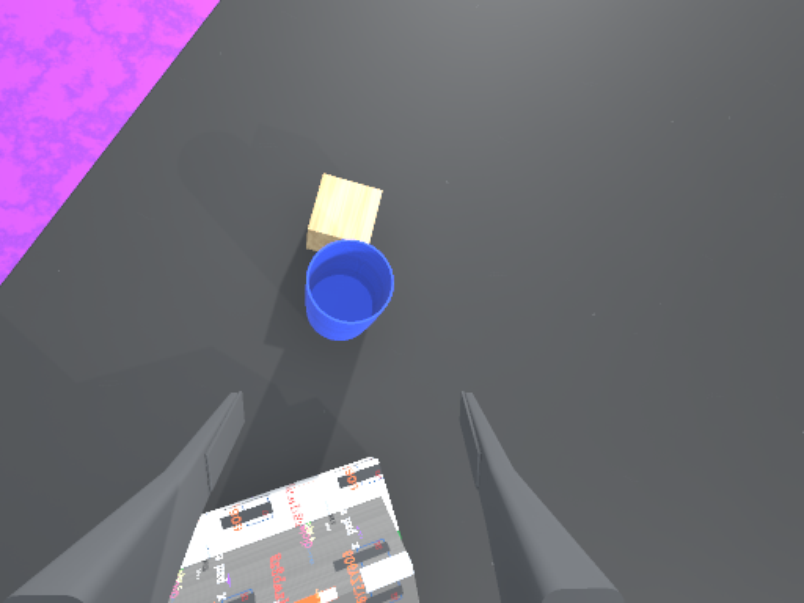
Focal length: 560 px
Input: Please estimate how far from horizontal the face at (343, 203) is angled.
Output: 0°
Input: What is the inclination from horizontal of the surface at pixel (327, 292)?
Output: 0°
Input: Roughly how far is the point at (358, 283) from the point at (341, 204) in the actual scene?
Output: 47mm
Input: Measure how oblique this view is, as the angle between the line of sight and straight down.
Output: 17°
